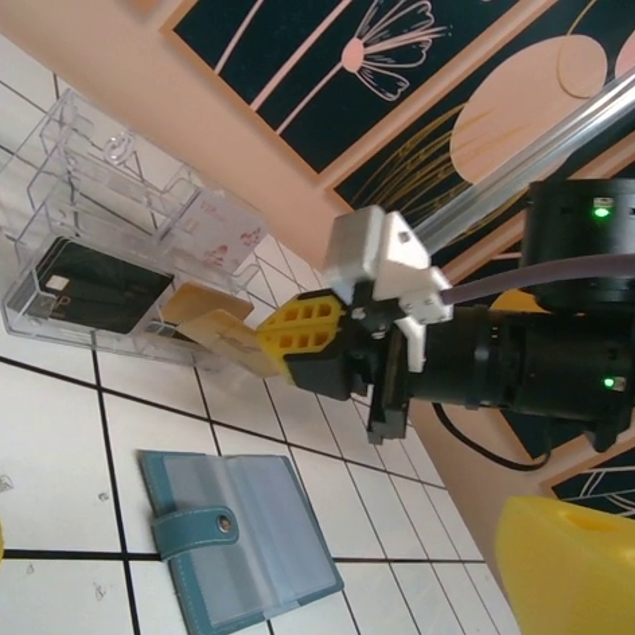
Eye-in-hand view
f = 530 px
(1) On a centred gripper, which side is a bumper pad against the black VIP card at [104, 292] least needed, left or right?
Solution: right
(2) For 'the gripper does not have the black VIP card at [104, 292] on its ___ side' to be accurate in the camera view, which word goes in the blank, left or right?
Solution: right
